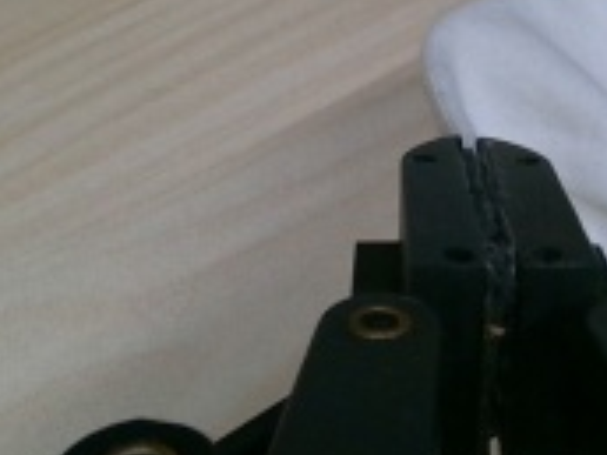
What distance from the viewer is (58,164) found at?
0.553 feet

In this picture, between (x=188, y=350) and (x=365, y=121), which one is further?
(x=365, y=121)

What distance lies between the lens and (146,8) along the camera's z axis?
0.188 m

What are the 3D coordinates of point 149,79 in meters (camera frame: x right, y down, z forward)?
(-0.035, -0.034, 0.180)

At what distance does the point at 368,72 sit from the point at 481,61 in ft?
0.246

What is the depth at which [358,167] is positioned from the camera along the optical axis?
0.173 m

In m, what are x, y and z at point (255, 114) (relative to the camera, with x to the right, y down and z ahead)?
(-0.010, -0.026, 0.178)

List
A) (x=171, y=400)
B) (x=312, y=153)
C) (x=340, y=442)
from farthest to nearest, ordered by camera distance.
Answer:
(x=312, y=153) → (x=171, y=400) → (x=340, y=442)

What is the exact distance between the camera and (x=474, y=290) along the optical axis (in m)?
0.077

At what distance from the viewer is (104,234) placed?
16.2 centimetres

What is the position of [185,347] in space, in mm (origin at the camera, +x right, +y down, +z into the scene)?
(-22, 23, 154)

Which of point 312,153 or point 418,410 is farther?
point 312,153

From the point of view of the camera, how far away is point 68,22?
18.5 centimetres

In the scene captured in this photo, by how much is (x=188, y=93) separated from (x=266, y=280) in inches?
1.94

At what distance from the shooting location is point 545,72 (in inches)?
4.48

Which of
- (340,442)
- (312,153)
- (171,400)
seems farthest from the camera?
(312,153)

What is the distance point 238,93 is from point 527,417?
0.118 metres

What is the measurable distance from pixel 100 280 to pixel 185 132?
38mm

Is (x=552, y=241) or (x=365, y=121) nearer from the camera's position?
(x=552, y=241)

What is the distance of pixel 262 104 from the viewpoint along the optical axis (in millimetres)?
179

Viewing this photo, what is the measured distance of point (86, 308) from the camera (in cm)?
15.6

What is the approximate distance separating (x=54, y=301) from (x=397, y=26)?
103mm

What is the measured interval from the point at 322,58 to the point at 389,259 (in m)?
0.106
